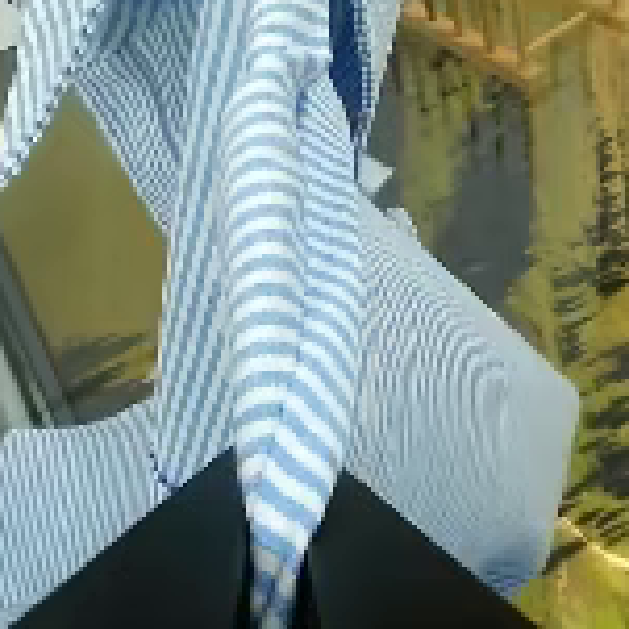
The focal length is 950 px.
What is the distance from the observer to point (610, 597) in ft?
2.099

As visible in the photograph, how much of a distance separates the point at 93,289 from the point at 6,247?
0.411ft

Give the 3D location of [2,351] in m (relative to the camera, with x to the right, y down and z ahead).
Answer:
(-0.258, 0.031, 0.776)

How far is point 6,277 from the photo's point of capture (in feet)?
2.791

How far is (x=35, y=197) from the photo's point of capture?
0.928m

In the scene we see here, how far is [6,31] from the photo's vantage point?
1.174 m

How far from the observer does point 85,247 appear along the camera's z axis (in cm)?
85.6

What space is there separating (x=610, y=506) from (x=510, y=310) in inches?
8.46

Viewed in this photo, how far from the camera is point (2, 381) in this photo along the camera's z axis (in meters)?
0.747

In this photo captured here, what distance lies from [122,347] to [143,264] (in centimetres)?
9.7

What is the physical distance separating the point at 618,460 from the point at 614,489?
0.082ft

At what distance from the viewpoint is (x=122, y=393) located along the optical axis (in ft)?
2.356

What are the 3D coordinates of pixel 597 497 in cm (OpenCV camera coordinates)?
(20.3, 13.2, 69.2)

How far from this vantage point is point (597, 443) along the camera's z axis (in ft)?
2.363

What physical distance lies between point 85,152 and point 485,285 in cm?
42.1

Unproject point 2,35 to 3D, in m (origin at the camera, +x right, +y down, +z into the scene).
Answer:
(-0.383, -0.342, 1.173)

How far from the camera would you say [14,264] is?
86.2 cm

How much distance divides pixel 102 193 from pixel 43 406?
0.261 meters
